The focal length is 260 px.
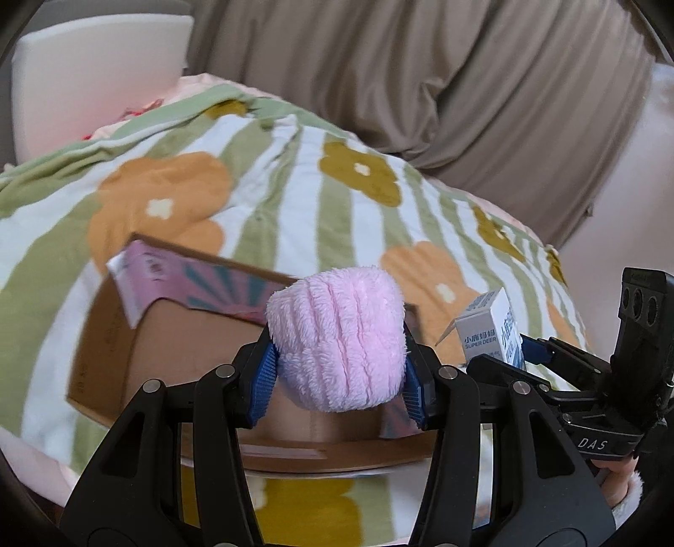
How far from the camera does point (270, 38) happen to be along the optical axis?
2.156 ft

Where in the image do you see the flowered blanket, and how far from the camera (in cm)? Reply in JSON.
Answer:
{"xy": [295, 189], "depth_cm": 49.9}

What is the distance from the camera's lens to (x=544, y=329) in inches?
20.45

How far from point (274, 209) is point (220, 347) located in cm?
27.9

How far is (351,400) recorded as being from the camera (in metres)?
0.081

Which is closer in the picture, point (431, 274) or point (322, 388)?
point (322, 388)

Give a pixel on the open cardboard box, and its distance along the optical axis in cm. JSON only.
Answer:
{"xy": [127, 337], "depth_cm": 18.9}

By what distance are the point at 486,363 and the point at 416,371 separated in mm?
77

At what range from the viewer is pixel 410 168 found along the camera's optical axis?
0.824 metres

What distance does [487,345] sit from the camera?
12.3 cm

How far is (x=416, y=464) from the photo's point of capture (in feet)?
0.526

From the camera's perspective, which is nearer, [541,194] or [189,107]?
[189,107]

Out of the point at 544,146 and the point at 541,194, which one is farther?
the point at 541,194

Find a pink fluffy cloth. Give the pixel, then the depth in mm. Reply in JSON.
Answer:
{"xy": [339, 341], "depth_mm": 82}

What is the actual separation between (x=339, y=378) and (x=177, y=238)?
0.356 metres

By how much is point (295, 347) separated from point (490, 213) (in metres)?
1.103

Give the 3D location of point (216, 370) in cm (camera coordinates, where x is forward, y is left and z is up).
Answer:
(7.4, 4.0, -3.8)

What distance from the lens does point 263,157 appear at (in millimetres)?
470

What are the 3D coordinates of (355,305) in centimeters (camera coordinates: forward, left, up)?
(8.8, -0.6, -1.7)

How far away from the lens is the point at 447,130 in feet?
2.717
